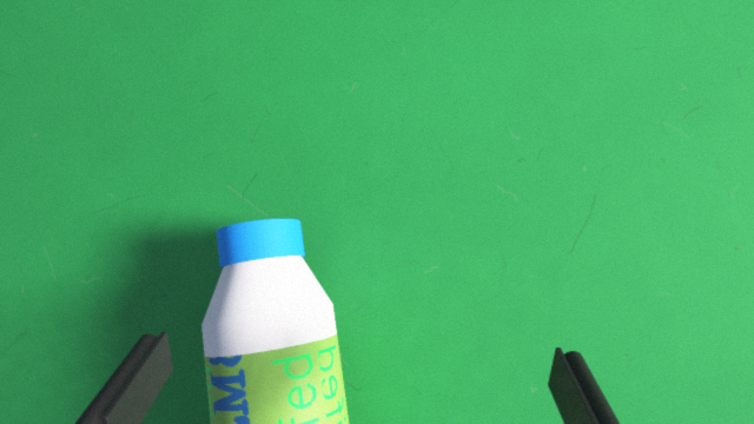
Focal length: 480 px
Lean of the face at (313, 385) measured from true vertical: 36 degrees
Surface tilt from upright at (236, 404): 80 degrees
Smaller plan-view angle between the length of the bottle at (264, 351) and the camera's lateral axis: 81 degrees
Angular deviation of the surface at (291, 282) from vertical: 33 degrees
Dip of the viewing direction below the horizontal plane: 77 degrees
